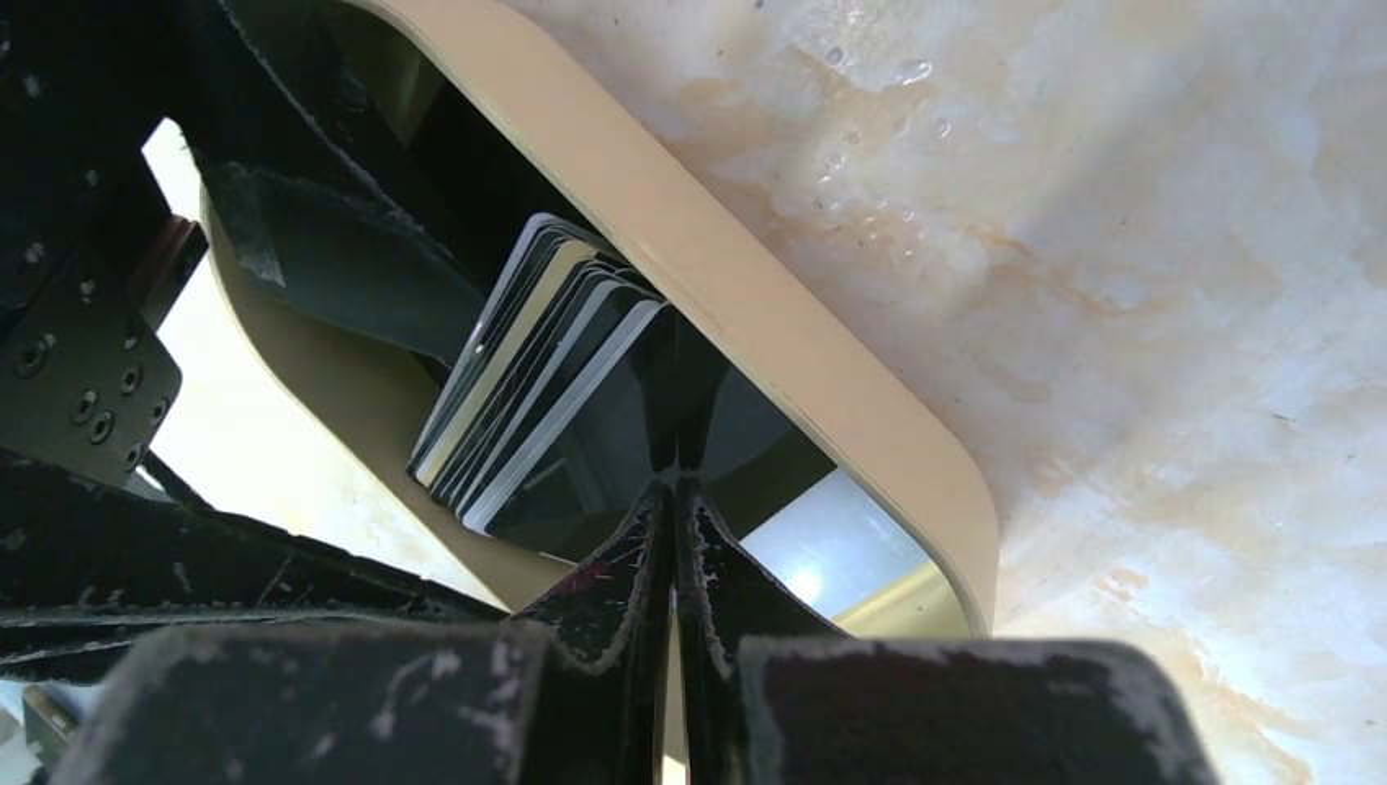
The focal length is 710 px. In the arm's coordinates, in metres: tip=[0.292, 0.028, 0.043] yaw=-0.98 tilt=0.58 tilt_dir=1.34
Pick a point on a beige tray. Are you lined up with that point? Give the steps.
Beige tray: pixel (359, 383)
Spot straight below the gripper: (732, 427)
Gap right in the picture ≈ -0.093 m
Gap up in the picture ≈ 0.006 m
Picture right, in the arm's axes = (cos(yaw), sin(yaw)) = (cos(-0.98), sin(-0.98)) = (0.557, -0.830)
Picture up, in the arm's axes = (-sin(yaw), cos(yaw)) = (0.830, 0.557)
Move = gap right * picture right + gap up * picture up = -0.093 * (0.557, -0.830) + 0.006 * (0.830, 0.557) = (-0.047, 0.081) m
Goal = tip + move = (0.292, 0.028) + (-0.047, 0.081) = (0.245, 0.109) m
Distance to move = sqrt((-0.047)^2 + 0.081^2) = 0.094 m
Lined up (within 0.02 m)? 0.094 >= 0.02, so no
